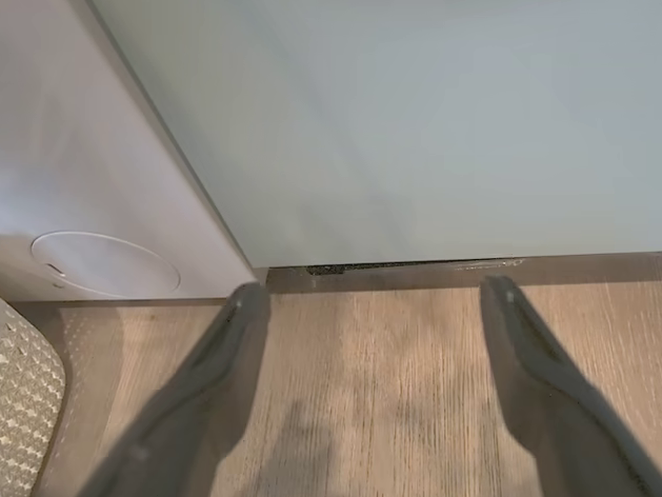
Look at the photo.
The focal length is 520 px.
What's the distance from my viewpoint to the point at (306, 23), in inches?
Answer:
8.5in
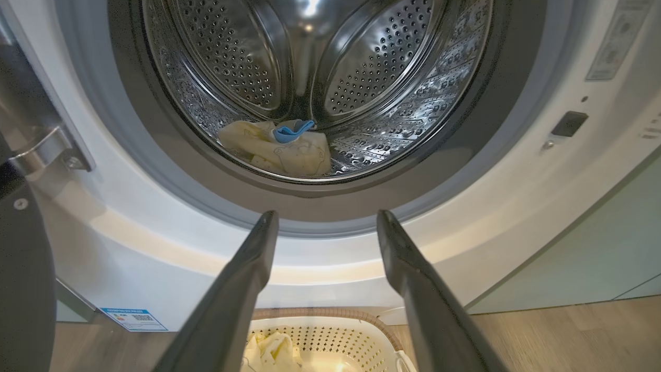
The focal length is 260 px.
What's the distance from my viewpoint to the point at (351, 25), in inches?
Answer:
18.0in
